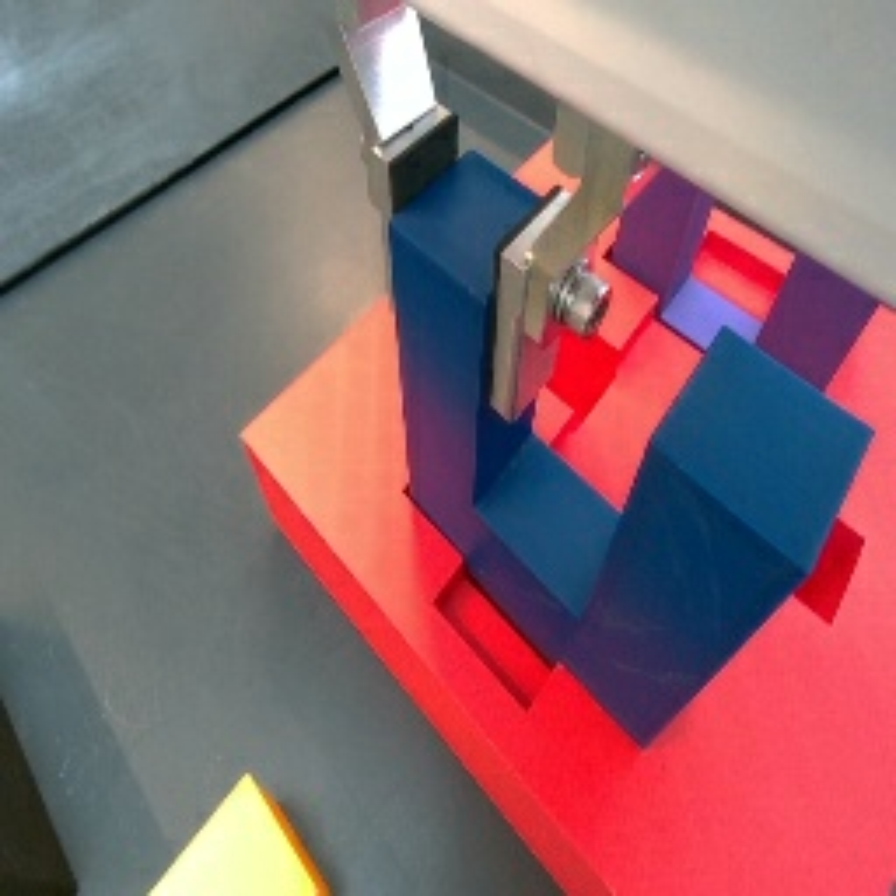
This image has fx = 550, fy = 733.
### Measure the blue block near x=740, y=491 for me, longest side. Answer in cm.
Probably 9.2 centimetres.

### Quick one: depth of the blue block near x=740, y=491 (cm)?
Around 9.8 centimetres.

